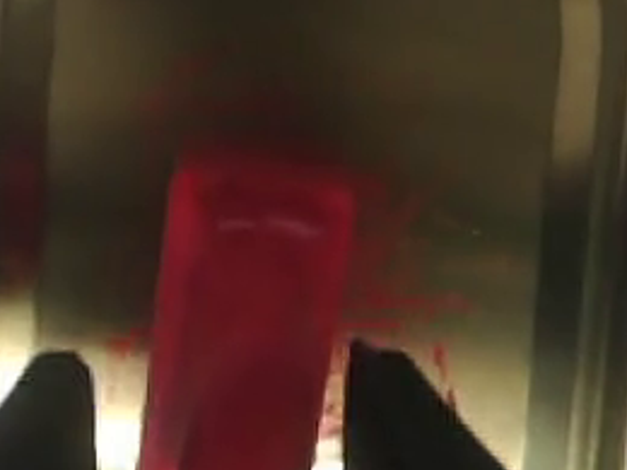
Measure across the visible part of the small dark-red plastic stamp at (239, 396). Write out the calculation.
True size ≈ 1.9 cm
Edges: (148, 384), (322, 407)
Size in pixels = sqrt((322 - 148)^2 + (407 - 384)^2) = 176 px
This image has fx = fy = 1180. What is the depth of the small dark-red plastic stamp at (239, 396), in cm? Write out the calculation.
Depth = focal length * true size / size in pixels = 1180 * 1.9 / 176 = 12.7 cm
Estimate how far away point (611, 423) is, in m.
0.158
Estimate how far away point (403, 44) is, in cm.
15.6
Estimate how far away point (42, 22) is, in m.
0.157
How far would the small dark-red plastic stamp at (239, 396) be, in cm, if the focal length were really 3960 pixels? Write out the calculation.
Depth = focal length * true size / size in pixels = 3960 * 1.9 / 176 = 42.8 cm
